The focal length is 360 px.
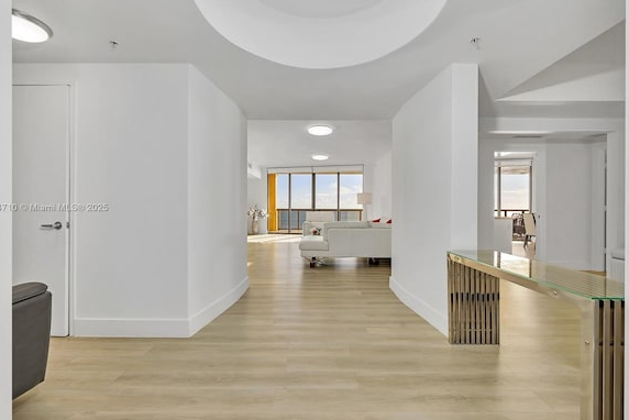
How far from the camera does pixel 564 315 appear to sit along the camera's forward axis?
11.2 ft

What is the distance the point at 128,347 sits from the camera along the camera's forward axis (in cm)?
268

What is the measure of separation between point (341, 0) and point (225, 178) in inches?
78.1

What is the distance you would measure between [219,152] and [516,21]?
263 cm

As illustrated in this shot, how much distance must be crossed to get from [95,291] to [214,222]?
3.64 ft

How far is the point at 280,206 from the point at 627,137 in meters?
12.2

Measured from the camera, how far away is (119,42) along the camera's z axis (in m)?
2.57

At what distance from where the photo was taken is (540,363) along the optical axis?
237cm

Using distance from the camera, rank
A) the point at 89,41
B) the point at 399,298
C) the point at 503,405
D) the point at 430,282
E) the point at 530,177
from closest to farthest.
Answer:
1. the point at 503,405
2. the point at 89,41
3. the point at 430,282
4. the point at 399,298
5. the point at 530,177

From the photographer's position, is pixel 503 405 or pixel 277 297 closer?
pixel 503 405

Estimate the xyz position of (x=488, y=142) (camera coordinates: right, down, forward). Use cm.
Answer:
(274, -106, 564)

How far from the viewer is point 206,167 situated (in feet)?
10.7

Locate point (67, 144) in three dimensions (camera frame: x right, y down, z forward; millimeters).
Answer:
(-1981, -526, 2927)

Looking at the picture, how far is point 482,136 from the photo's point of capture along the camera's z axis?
5.51 meters

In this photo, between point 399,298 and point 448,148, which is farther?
point 399,298

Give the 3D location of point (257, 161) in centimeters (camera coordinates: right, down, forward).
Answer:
(-173, -150, 1113)

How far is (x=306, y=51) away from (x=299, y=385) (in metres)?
2.40

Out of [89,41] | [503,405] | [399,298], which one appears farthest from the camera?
[399,298]

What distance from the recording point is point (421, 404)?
1877 mm

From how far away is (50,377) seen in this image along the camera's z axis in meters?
2.20

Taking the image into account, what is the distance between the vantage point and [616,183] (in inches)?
195

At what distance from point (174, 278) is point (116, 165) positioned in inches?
40.3
